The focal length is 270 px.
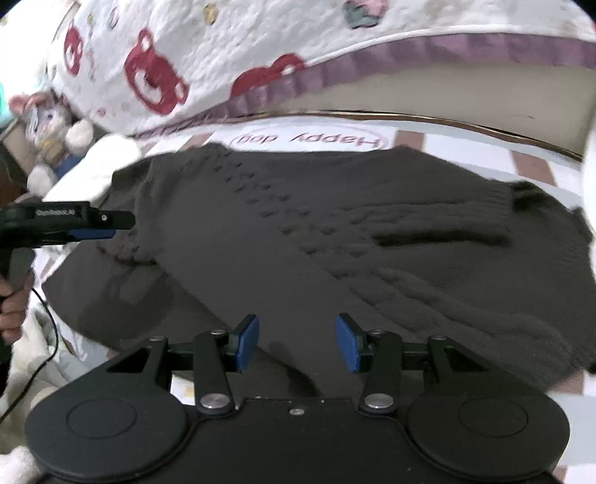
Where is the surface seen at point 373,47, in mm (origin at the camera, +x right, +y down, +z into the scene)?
(112, -308, 310)

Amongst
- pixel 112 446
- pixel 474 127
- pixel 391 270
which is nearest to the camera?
pixel 112 446

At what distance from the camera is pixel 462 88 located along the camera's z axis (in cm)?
30.3

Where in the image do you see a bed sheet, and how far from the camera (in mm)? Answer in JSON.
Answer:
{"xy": [439, 143], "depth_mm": 331}

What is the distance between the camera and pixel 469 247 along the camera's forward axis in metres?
0.210

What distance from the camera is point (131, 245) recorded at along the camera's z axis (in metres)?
0.319

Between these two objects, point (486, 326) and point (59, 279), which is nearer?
point (486, 326)

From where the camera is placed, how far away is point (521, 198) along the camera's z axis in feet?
0.679

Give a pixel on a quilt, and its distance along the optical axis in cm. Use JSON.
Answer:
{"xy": [298, 33], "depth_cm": 33.7}

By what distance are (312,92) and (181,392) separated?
48.0 cm

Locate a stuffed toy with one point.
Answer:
(51,130)

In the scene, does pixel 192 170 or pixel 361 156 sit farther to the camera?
pixel 192 170

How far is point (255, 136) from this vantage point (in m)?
0.453

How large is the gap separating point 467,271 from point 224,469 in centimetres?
22.4

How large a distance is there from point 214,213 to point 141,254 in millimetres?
108

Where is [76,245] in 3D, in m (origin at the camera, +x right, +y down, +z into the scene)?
(-0.445, -0.024, 0.428)

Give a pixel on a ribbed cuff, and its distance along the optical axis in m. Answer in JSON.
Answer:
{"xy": [484, 208], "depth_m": 0.211}

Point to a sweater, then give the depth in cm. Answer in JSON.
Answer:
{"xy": [335, 242], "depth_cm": 23.7}

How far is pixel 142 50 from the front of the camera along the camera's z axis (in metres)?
0.440

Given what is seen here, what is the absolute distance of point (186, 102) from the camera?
21.41 inches

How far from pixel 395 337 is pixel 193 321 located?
7.83 inches

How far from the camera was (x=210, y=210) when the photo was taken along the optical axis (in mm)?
307
